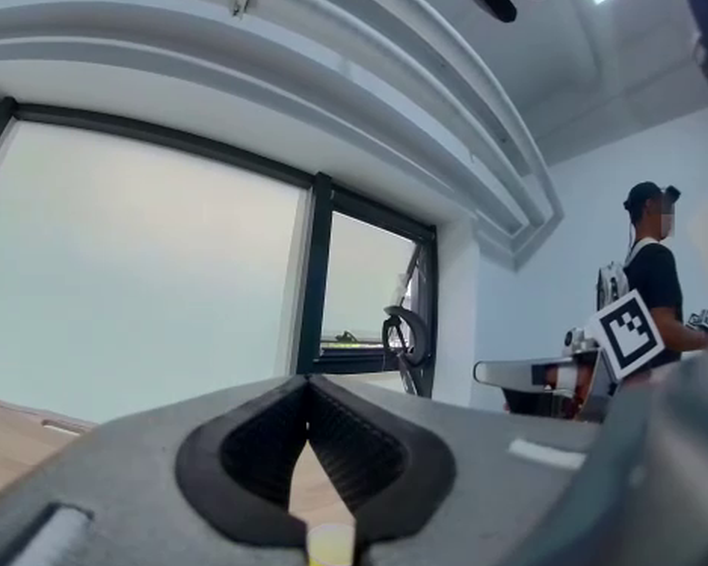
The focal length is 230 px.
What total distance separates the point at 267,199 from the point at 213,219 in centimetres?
27.4

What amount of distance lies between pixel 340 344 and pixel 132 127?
142.4cm

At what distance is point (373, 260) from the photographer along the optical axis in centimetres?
138.9

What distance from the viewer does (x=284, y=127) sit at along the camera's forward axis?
723 millimetres

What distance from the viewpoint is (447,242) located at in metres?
1.509

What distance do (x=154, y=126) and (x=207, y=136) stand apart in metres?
0.240

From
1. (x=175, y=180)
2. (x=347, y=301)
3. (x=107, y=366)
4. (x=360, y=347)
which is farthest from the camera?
(x=347, y=301)

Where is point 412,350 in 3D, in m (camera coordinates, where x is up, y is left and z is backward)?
(-0.174, -0.154, -0.585)

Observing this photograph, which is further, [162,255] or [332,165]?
[332,165]

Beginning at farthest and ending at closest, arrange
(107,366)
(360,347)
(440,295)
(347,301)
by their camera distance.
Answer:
(440,295)
(347,301)
(360,347)
(107,366)

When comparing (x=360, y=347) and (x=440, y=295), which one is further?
(x=440, y=295)

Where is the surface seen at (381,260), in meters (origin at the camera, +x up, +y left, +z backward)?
(0.141, -0.171, -1.433)

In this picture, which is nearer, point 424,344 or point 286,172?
point 424,344

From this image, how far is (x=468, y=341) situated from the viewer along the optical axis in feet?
4.213

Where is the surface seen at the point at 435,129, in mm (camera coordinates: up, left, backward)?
(739, -427, -978)

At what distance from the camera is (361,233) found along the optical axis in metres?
1.331

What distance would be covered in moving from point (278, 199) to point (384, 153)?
54.2 centimetres

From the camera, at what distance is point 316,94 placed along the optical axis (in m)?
0.774

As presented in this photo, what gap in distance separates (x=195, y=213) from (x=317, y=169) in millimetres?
600

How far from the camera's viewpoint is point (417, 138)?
1057mm

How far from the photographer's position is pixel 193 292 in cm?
73.7

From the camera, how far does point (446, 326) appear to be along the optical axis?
1.426 m

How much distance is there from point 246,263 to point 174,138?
2.076ft
